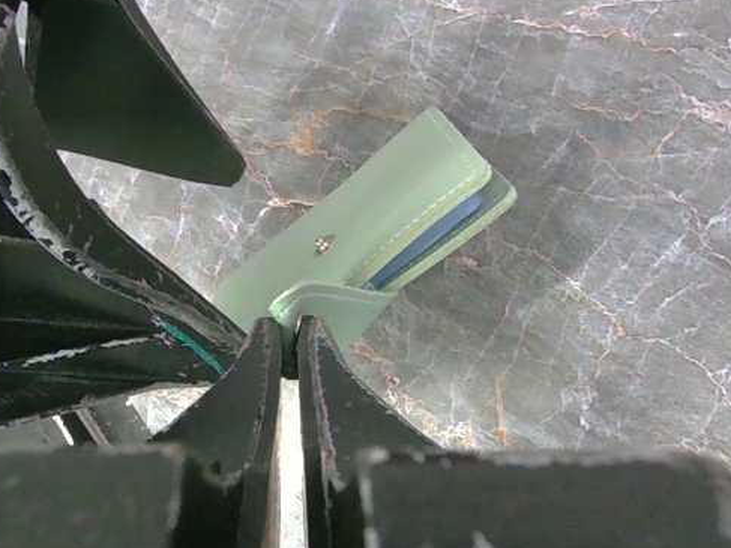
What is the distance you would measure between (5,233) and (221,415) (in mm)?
65

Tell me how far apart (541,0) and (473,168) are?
0.334 feet

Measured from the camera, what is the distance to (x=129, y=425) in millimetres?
279

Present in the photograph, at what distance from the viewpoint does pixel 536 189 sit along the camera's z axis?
226 millimetres

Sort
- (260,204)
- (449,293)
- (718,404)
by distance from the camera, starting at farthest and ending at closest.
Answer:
(260,204)
(449,293)
(718,404)

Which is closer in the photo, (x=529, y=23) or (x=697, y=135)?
(x=697, y=135)

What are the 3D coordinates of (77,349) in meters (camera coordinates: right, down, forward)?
(-0.067, 0.018, 0.146)

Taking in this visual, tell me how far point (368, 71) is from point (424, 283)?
0.089 m

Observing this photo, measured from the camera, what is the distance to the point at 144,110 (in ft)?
0.682

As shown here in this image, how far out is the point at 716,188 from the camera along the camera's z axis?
0.676 ft

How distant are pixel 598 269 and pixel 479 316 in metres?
0.040

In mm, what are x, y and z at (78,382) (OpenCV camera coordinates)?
(-73, 28, 160)

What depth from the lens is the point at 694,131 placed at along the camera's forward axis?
0.691 ft

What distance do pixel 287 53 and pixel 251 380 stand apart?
0.206 metres

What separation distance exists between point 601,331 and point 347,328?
88mm

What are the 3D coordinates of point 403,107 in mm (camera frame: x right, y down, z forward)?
(14, -64, 249)

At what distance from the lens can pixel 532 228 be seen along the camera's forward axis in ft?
0.737

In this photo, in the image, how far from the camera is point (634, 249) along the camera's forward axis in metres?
0.212

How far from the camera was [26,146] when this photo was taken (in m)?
0.102

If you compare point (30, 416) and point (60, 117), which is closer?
point (30, 416)

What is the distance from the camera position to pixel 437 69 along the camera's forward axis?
247mm

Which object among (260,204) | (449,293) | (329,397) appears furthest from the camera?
(260,204)
